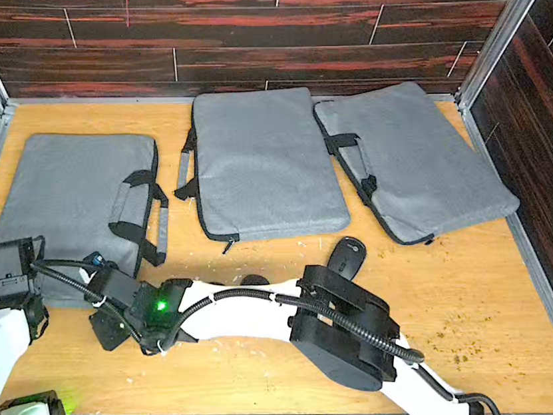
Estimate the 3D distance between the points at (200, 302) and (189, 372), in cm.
28.8
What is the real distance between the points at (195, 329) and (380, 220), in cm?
51.4
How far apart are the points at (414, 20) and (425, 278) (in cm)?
55.1
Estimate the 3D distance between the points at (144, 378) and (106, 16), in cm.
71.2
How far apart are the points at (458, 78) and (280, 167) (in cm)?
53.8
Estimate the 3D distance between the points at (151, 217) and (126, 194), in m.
0.069
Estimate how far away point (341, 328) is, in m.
0.550
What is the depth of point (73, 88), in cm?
122.9
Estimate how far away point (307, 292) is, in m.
0.554
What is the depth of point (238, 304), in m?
0.588
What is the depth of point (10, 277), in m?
0.693
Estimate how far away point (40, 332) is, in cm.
75.0
